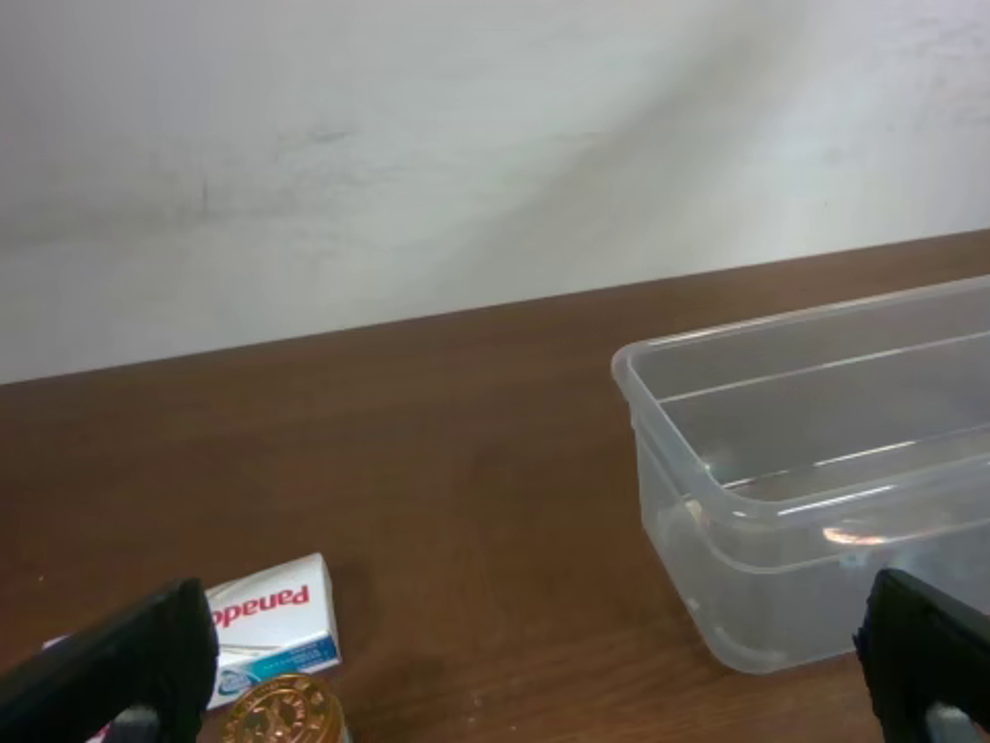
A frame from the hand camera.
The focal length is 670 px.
Query: State the up/down offset of the small gold-lidded jar from the gripper's pointing line in the tool frame. Report lengths in centimeters. Format: JSON Use signs: + is down.
Result: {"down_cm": 13}
Query: Checking: how far is the small gold-lidded jar from my camera right now (centimeters)? Format: JSON
Result: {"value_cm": 22}
Query: Give the horizontal offset in the image from the fingertips to the small gold-lidded jar. Report lengths in centimeters. Format: JSON Use signs: + is left.
Result: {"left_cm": 8}
